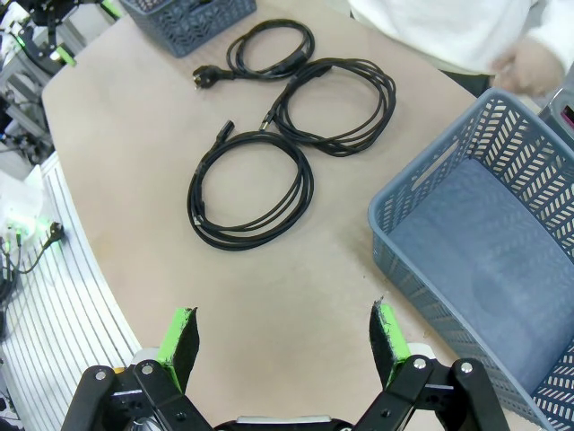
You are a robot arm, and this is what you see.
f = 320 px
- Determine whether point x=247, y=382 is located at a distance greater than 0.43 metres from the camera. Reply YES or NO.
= NO
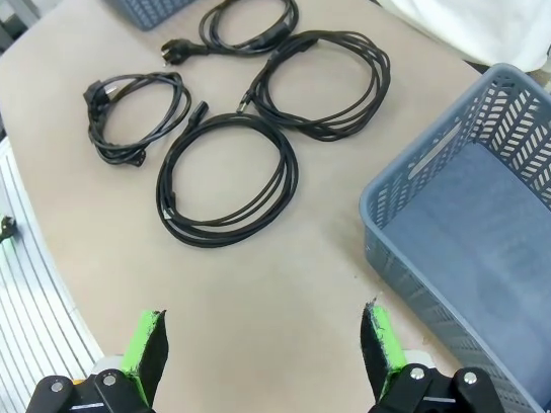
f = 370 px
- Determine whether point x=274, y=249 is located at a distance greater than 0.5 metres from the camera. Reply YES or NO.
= NO
